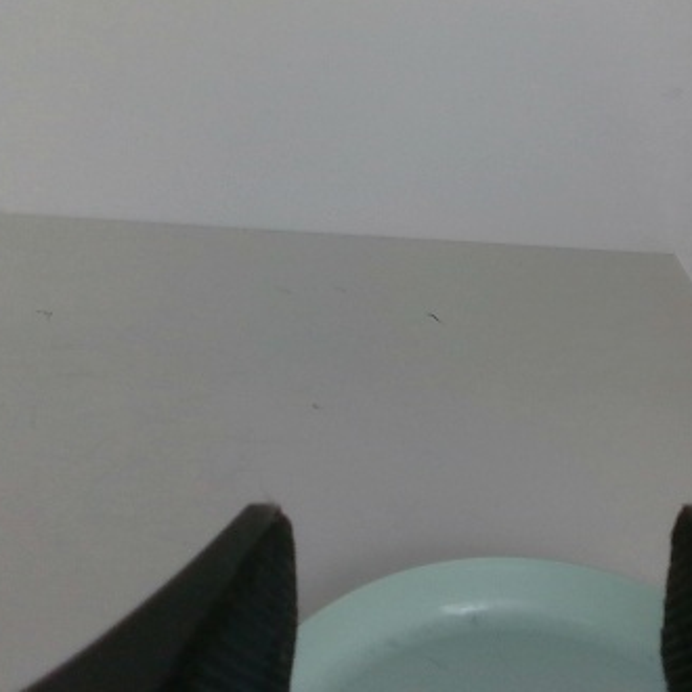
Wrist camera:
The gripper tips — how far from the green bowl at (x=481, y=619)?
roughly 223mm
